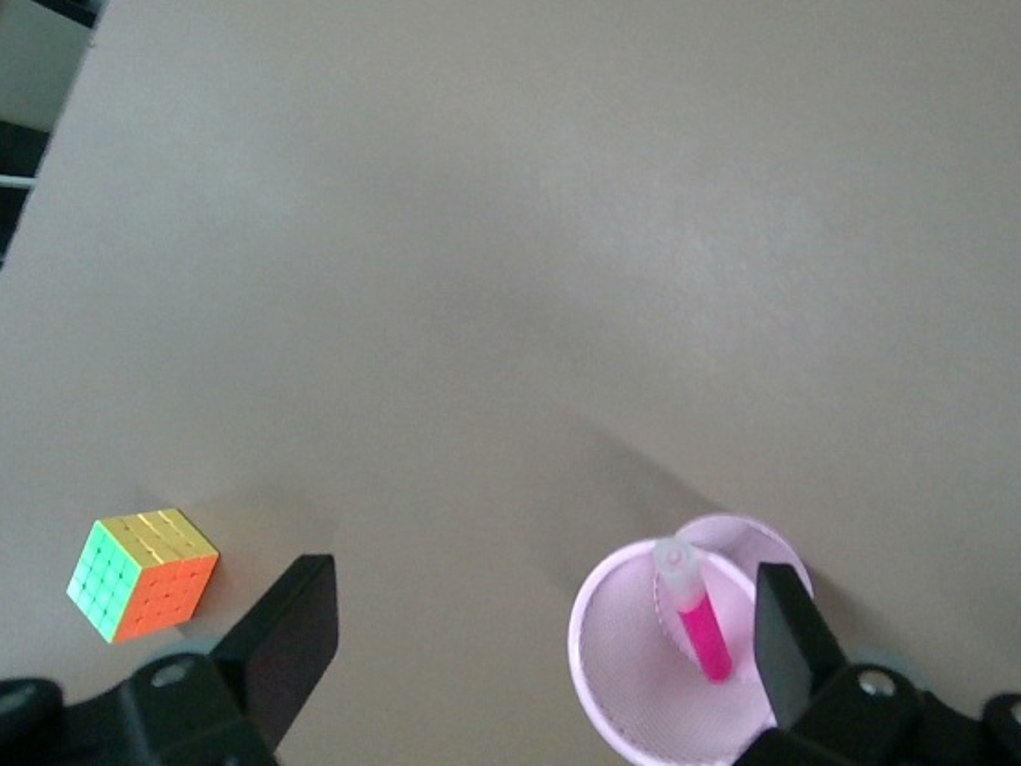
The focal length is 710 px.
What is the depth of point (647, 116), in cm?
39.8
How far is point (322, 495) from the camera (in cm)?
47.7
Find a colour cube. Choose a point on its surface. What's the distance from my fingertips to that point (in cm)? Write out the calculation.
Where the fingertips would meet: at (546, 601), depth ≈ 16.4 cm
Colour cube: at (144, 574), depth ≈ 46.5 cm
Ahead = object depth − fingertip depth = 46.5 − 16.4 = 30.1 cm
Right of the fingertips ≈ -28.4 cm
Down from the fingertips ≈ 9.7 cm
Straight-line distance = √(ahead² + right² + down²) = √(30.1² + (-28.4)² + 9.7²) = 42.5 cm
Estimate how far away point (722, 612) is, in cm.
35.2
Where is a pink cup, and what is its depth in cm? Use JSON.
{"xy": [590, 658], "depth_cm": 29.6}
